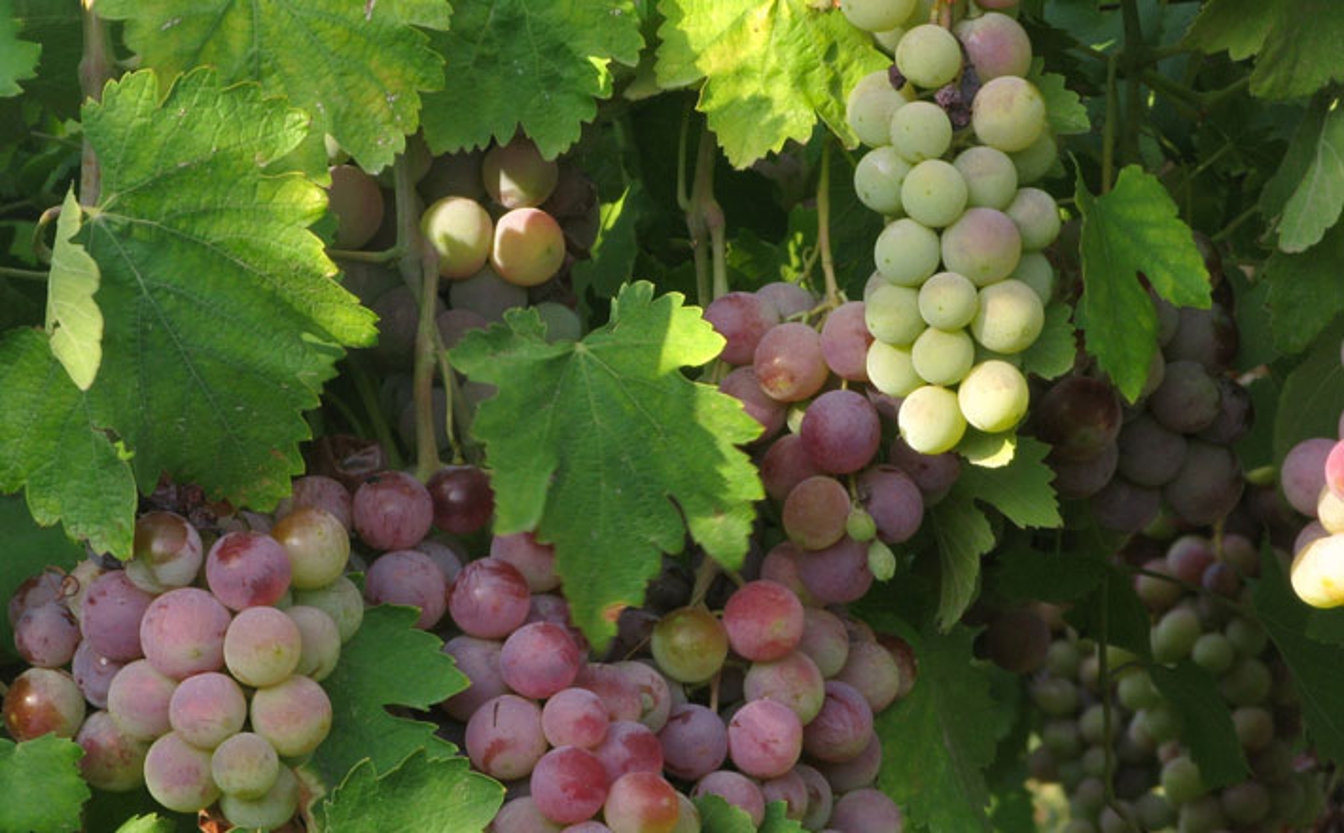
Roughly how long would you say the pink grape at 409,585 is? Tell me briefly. About 20 millimetres.
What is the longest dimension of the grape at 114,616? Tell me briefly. About 19 millimetres.
